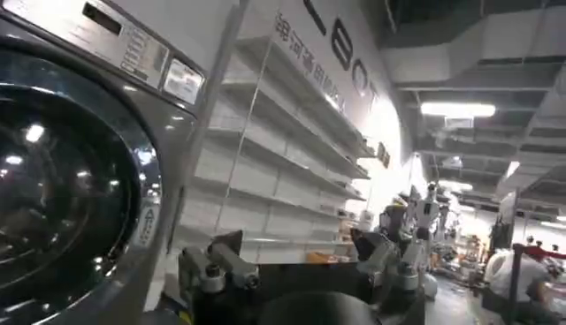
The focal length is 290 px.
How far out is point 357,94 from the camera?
4461mm

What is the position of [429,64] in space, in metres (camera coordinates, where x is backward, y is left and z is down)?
(-5.050, -2.480, -1.810)

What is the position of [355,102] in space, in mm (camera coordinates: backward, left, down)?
(-4411, -1032, -985)

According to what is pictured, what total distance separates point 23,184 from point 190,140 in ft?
1.270

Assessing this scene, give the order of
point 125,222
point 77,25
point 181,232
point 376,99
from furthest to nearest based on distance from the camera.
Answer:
point 376,99 > point 181,232 > point 125,222 > point 77,25

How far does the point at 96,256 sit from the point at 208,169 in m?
1.318

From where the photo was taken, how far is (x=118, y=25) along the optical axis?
609 mm

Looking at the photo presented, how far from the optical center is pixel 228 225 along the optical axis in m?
2.497

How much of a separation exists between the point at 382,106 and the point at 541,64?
2.868 m

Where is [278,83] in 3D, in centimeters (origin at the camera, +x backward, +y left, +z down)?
(-254.0, 7.3, -73.5)

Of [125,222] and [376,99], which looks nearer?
[125,222]

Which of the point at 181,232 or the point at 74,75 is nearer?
the point at 74,75

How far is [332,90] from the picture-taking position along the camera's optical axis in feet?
12.192

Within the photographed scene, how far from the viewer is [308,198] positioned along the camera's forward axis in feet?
11.975

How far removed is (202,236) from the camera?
1.928 metres

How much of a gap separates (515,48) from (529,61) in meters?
0.752

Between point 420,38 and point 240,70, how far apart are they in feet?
12.466

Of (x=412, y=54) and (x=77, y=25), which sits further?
(x=412, y=54)

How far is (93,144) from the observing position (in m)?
0.663

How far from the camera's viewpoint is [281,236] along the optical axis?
328.4cm

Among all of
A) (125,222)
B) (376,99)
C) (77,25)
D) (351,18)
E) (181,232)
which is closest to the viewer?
(77,25)

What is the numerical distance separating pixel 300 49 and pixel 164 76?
2417mm

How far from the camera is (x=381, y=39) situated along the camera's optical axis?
16.127ft
